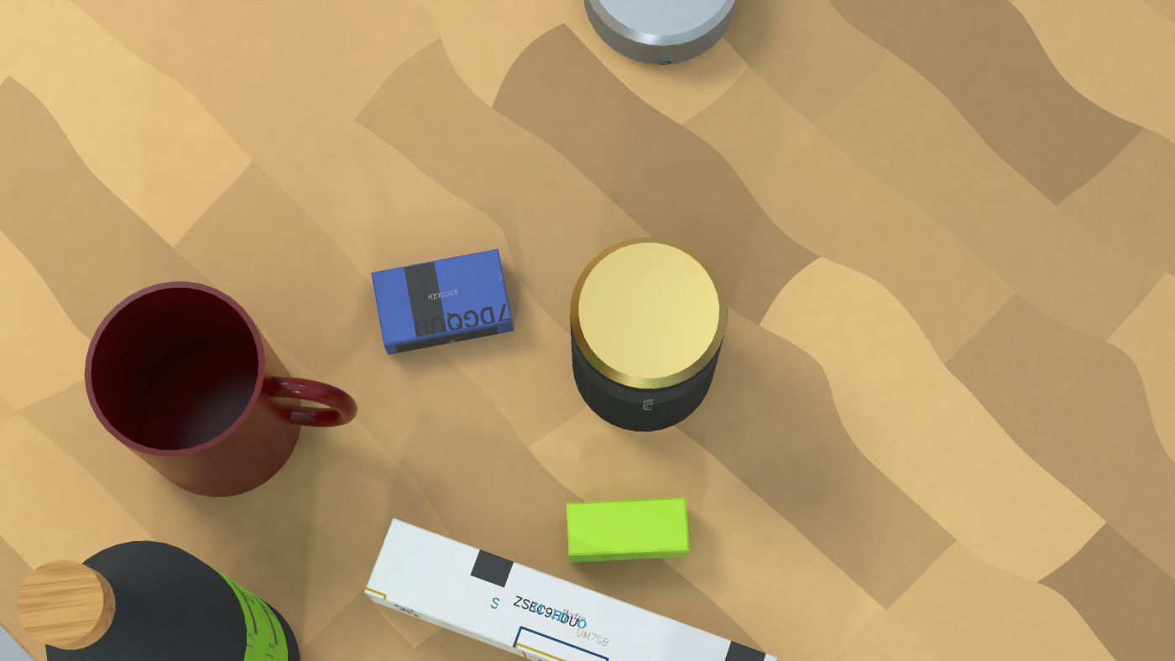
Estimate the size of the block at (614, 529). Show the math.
True size ≈ 6.0 cm
Endpoints: (567, 532), (687, 526)
Size in the image = √((687 − 567)² + (532 − 526)²) = 120 px
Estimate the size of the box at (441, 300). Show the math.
True size ≈ 6.7 cm
Endpoints: (378, 313), (505, 289)
Size in the image = √((505 − 378)² + (313 − 289)²) = 129 px
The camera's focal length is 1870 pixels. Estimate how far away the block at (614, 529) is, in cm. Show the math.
Distance from the camera = focal length × true size / size in the image = 1870 × 6.0 / 120 = 93.5 cm
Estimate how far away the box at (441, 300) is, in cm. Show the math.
Distance from the camera = focal length × true size / size in the image = 1870 × 6.7 / 129 = 97.1 cm
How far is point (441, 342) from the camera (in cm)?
98.2
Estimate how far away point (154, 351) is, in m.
0.948
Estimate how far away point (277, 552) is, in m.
0.960
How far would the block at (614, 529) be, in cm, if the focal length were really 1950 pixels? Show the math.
Distance from the camera = focal length × true size / size in the image = 1950 × 6.0 / 120 = 97.5 cm
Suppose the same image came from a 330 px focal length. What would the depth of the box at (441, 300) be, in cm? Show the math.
Distance from the camera = focal length × true size / size in the image = 330 × 6.7 / 129 = 17.1 cm
